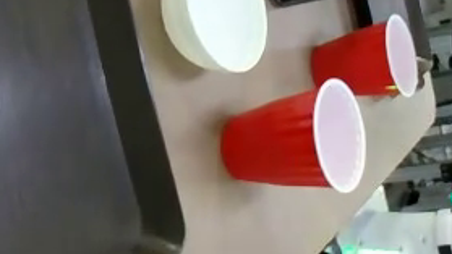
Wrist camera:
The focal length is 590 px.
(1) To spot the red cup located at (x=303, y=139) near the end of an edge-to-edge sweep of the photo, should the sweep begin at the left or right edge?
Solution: left
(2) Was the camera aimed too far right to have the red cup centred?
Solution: no
